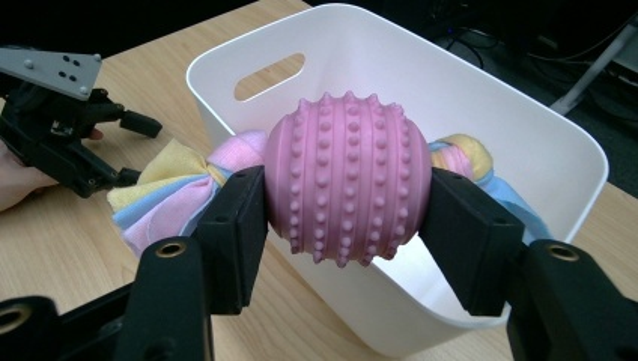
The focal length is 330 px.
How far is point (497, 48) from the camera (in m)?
1.714
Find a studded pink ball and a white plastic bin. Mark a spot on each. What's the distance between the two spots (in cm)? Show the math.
Studded pink ball: pixel (348, 163), depth ≈ 8.8 cm
White plastic bin: pixel (393, 300), depth ≈ 16.0 cm
Offset in the image plane ≈ 7.0 cm
Depth offset = 16.0 - 8.8 = 7.2 cm
Total distance = √(offset in the image plane² + depth offset²) = √(7.0² + 7.2²) = 10.0 cm
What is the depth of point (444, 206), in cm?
8.7
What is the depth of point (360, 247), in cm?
9.7
